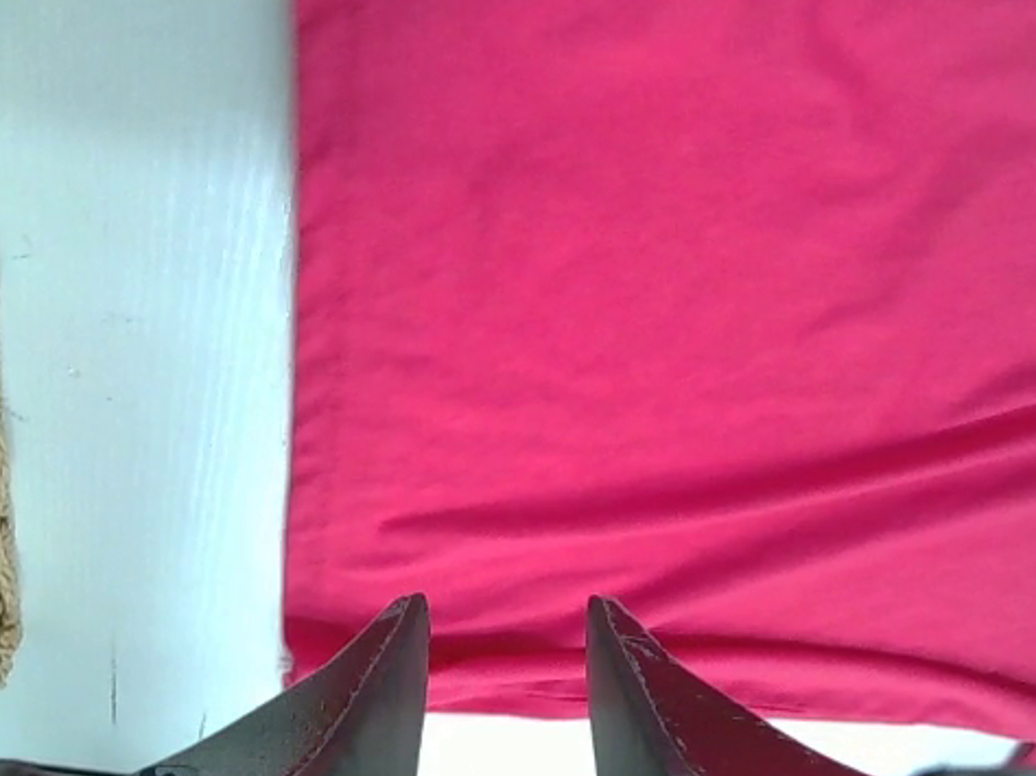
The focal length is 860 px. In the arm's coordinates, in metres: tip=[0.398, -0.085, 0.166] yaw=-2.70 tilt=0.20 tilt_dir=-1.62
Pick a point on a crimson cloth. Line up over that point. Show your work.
Crimson cloth: pixel (759, 307)
Going straight down, the gripper lands at: (464, 247)
Gap right in the image: about 0.095 m
Gap up in the image: about -0.023 m
Image right, in the arm's axes = (cos(yaw), sin(yaw)) = (cos(-2.70), sin(-2.70)) = (-0.904, -0.427)
Image up, in the arm's axes = (-sin(yaw), cos(yaw)) = (0.427, -0.904)
Move = gap right * image right + gap up * image up = 0.095 * (-0.904, -0.427) + (-0.023) * (0.427, -0.904) = (-0.096, -0.020) m
Goal = tip + move = (0.398, -0.085) + (-0.096, -0.020) = (0.302, -0.105) m
Length of the move = sqrt((-0.096)^2 + (-0.020)^2) = 0.098 m
Lined up before moving (within 0.02 m)? 0.098 >= 0.02, so no
